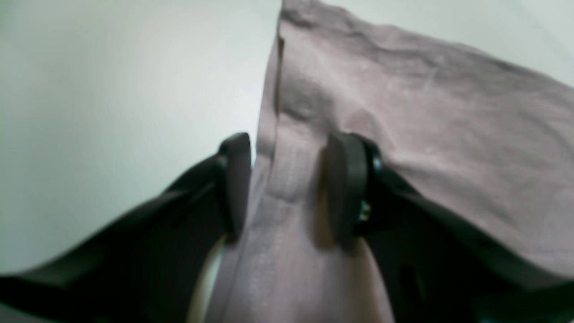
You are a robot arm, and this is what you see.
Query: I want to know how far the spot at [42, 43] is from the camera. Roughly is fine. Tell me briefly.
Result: Roughly 5 in.
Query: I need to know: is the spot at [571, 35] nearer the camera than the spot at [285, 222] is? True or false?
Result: false
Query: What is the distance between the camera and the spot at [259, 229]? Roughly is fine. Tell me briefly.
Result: Close to 4 in.
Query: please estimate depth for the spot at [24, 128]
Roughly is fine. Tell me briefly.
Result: Around 4 in.
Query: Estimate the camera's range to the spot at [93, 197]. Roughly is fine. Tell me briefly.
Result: Close to 4 in.
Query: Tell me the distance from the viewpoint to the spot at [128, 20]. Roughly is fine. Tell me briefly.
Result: Its depth is about 5 in.
